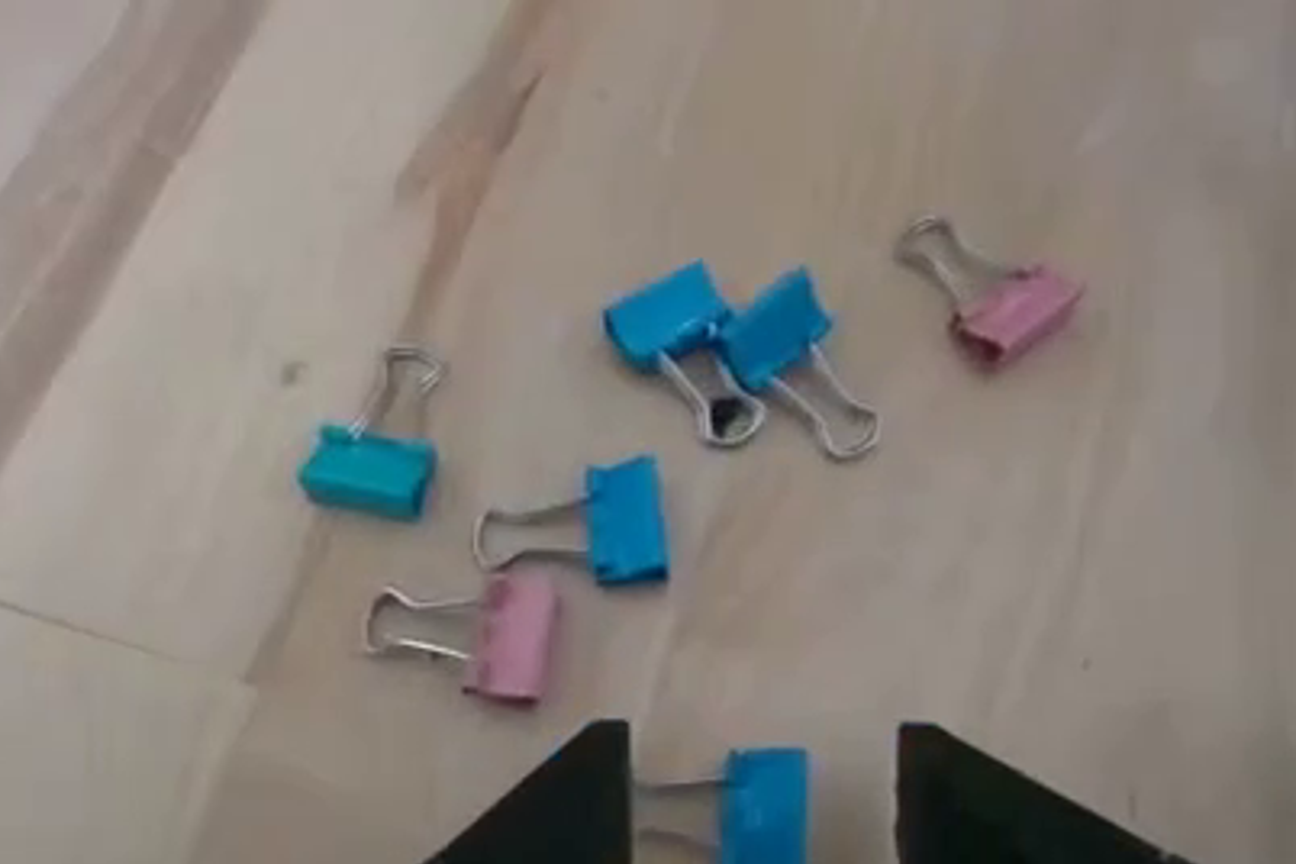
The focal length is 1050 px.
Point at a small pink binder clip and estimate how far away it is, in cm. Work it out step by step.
Pixel: (517, 601)
Edge pixels: (365, 639), (549, 639)
Size in pixels = 549 - 365 = 184 px
Actual size ≈ 2.3 cm
Depth = focal length × actual size / size in pixels = 1050 × 2.3 / 184 = 13.1 cm
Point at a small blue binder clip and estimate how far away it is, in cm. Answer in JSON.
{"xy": [369, 472], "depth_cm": 13.5}
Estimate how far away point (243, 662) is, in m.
0.130
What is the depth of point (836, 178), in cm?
15.3
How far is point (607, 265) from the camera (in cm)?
14.9
